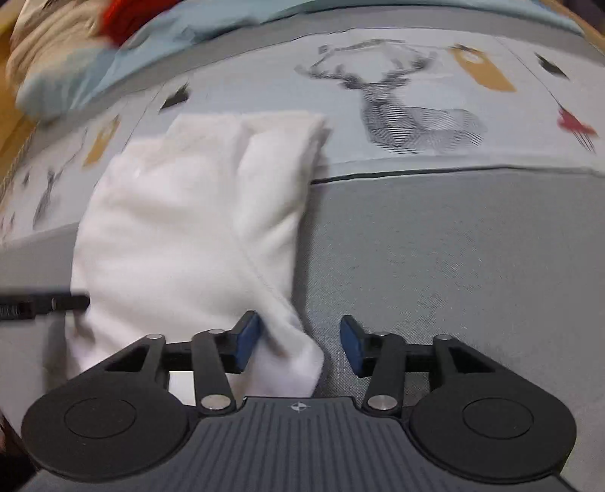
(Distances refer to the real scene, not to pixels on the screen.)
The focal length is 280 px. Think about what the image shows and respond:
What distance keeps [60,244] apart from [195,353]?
39.8cm

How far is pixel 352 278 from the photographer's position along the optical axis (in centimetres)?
18.8

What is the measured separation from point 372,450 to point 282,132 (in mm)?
216

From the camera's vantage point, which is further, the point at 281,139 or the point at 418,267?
the point at 281,139

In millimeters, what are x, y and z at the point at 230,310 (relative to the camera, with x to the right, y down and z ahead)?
(-39, 32, 153)

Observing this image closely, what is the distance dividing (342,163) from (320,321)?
13.4 centimetres

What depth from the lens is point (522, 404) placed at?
0.04 meters

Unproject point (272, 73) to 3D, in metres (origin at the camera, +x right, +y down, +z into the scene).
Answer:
(-0.038, -0.248, 0.331)

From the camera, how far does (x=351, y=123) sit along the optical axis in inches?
9.92

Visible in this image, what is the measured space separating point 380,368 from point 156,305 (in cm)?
15.0

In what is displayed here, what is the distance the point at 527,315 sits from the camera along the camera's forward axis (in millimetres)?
144

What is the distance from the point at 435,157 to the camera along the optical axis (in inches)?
8.37

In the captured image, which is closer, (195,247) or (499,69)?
(195,247)

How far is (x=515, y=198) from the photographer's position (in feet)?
0.59

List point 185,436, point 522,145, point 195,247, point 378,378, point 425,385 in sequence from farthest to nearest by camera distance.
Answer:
point 522,145 → point 195,247 → point 425,385 → point 378,378 → point 185,436

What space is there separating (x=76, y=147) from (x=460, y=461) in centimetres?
70.8

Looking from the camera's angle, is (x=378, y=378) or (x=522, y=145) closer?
(x=378, y=378)

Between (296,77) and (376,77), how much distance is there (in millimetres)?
103

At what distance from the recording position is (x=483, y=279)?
164 millimetres

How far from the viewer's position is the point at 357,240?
0.20 meters

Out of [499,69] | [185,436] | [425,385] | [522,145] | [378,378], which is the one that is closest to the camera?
[185,436]

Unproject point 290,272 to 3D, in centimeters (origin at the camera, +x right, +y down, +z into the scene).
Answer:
(-0.6, 1.1, 16.8)

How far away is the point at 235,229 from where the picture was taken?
0.577 feet
